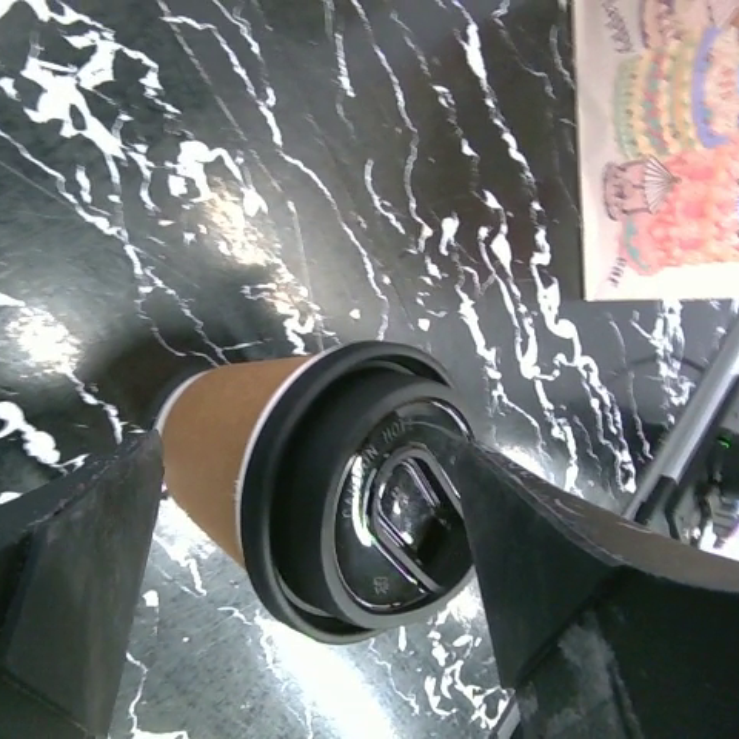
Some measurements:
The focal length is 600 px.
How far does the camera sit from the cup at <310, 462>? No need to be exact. About 6 inches
